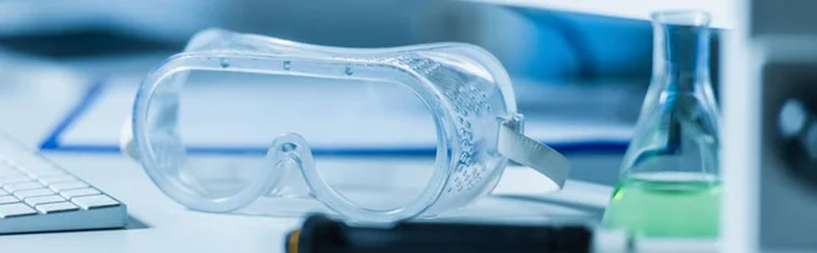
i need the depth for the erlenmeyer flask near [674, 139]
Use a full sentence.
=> The range from the camera to the erlenmeyer flask near [674, 139] is 0.921 metres.
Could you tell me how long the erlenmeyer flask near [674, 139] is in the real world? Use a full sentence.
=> The longest visible dimension of the erlenmeyer flask near [674, 139] is 0.109 metres.
